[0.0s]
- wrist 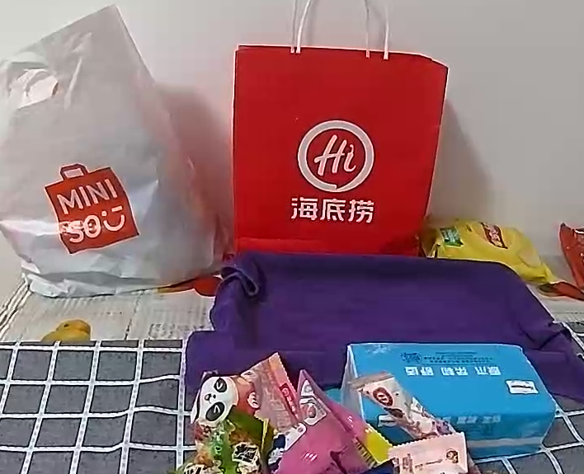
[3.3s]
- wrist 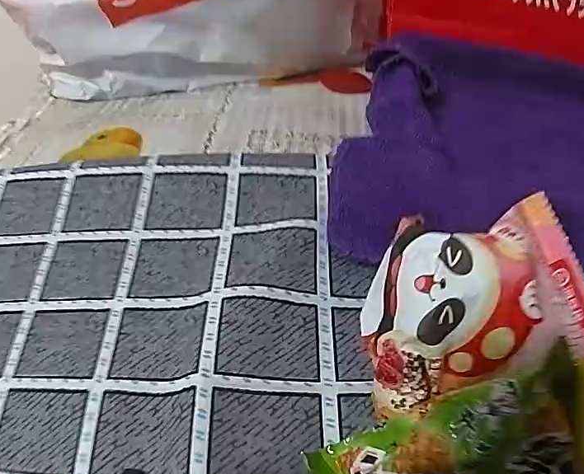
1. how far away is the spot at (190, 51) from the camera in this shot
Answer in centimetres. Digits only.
33.4
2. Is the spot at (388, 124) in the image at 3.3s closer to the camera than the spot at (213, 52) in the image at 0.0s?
Yep.
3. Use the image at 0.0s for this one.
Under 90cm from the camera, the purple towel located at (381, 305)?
Yep.
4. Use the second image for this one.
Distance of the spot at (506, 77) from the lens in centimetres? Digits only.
34.4
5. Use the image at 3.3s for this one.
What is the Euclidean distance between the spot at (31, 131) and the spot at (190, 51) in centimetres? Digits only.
12.6
